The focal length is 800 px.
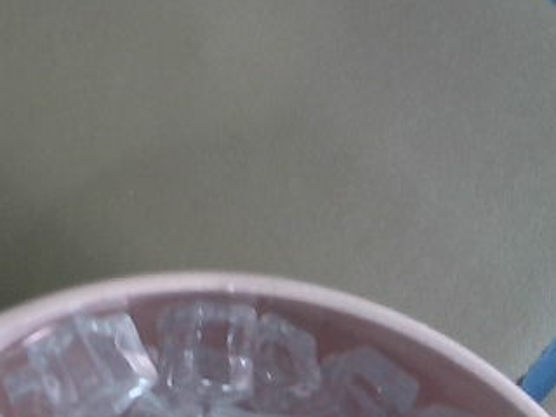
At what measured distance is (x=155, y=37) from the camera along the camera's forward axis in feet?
0.849

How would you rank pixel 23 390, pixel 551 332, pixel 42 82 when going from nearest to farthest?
pixel 23 390 < pixel 42 82 < pixel 551 332

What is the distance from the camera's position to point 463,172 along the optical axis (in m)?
0.272

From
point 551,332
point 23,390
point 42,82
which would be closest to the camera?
point 23,390

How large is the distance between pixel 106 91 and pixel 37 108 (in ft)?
0.077

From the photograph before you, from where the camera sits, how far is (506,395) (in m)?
0.173

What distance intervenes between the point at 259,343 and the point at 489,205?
0.100 meters

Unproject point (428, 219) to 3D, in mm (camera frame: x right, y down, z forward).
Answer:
(49, 4, 271)

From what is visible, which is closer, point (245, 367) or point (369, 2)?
point (245, 367)

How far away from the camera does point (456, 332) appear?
274mm

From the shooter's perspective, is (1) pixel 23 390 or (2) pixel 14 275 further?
(2) pixel 14 275

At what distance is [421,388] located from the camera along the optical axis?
0.713 ft

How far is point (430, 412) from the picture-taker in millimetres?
216

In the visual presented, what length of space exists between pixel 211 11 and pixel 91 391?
0.128m

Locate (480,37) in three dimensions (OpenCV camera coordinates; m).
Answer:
(0.066, -0.056, 0.270)

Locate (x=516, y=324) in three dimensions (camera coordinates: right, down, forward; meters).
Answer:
(0.078, 0.038, 0.276)

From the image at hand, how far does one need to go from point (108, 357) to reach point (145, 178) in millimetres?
74

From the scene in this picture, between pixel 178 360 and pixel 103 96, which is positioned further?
pixel 103 96

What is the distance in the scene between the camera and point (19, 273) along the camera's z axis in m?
0.258

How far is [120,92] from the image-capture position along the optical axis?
25.9 centimetres

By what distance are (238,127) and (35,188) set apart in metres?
0.070

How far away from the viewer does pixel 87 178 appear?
259 mm

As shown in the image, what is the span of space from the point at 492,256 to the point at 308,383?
0.089m
